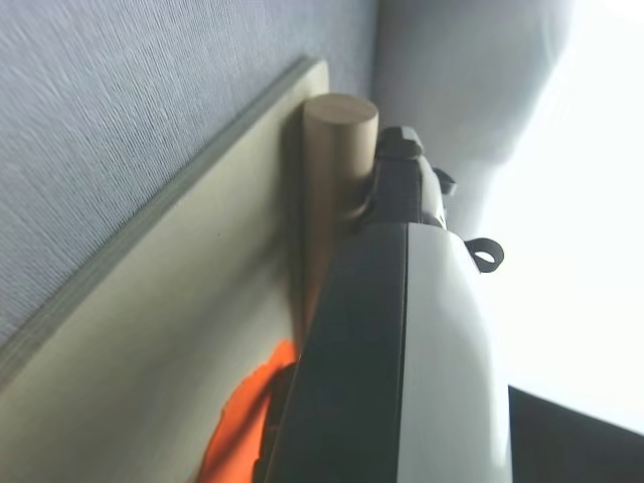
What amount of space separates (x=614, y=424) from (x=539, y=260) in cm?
37.8

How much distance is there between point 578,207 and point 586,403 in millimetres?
372

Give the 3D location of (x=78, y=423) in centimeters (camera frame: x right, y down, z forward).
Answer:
(-5.6, 3.5, 6.5)

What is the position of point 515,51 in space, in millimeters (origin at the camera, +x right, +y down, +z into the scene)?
(91, -109, 172)

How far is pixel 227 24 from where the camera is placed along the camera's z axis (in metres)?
0.078

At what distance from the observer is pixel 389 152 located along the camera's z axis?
0.110 meters

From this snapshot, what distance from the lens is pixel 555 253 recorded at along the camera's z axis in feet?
0.925

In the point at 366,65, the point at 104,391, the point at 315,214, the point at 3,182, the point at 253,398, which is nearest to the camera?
the point at 3,182

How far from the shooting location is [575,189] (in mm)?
233

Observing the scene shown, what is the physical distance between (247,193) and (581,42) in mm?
188

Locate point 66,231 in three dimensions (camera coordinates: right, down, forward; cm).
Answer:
(-5.1, -0.4, 5.7)

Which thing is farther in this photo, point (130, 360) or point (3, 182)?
point (130, 360)

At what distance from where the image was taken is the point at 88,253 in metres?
0.063

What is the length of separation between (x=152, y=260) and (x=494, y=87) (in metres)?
0.201

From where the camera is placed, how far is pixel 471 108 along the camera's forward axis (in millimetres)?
202

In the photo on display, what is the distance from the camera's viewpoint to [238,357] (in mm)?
128

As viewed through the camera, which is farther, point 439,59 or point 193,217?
point 439,59

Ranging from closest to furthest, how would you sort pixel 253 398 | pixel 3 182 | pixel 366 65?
pixel 3 182 → pixel 253 398 → pixel 366 65

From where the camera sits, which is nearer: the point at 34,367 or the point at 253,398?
the point at 34,367

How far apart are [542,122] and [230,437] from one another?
9.61 inches

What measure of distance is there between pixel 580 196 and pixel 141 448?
28.8 centimetres

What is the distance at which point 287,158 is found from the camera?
0.371 ft

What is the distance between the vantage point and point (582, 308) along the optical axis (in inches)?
12.74
